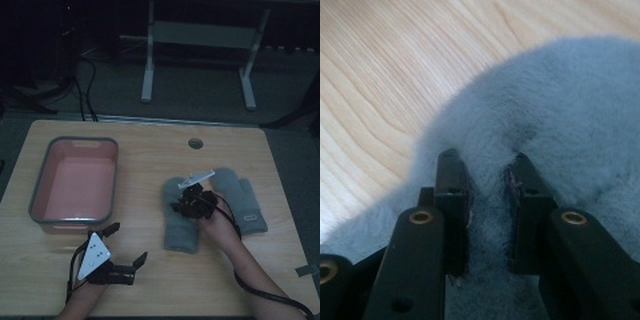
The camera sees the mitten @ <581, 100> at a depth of 0.127 metres.
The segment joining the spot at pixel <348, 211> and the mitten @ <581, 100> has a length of 0.115 metres.
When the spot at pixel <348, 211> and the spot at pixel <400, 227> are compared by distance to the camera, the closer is the spot at pixel <400, 227>.
